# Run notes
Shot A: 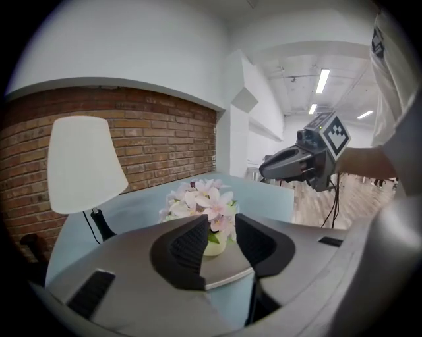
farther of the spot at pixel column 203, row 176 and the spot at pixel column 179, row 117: The spot at pixel column 203, row 176
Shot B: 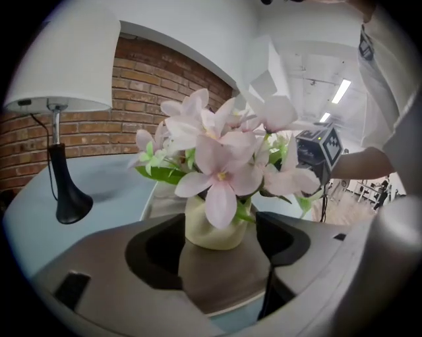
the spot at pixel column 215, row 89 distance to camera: 66 cm
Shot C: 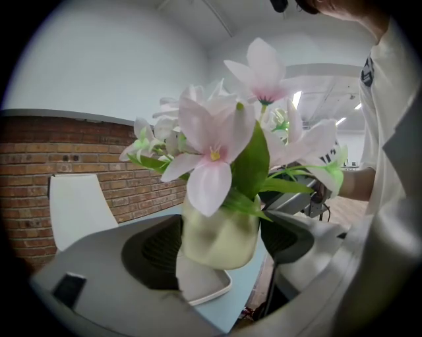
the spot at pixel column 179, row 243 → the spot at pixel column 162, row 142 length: 12 cm
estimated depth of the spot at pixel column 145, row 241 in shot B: 5 cm
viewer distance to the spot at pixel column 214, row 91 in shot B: 66 cm
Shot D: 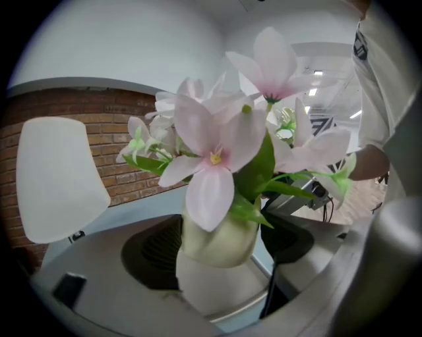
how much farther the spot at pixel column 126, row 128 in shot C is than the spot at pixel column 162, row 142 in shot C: 40 cm
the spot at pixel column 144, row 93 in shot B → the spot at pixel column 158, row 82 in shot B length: 11 cm
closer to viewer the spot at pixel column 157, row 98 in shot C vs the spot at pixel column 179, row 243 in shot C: The spot at pixel column 179, row 243 in shot C
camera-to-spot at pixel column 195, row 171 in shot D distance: 8 cm
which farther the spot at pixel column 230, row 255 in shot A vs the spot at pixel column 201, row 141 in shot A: The spot at pixel column 201, row 141 in shot A
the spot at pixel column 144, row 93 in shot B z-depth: 40 cm
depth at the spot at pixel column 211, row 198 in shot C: 7 cm
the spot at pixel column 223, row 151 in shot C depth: 8 cm
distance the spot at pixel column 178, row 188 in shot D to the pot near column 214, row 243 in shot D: 69 cm
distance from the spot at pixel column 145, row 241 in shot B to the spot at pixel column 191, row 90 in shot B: 75 cm
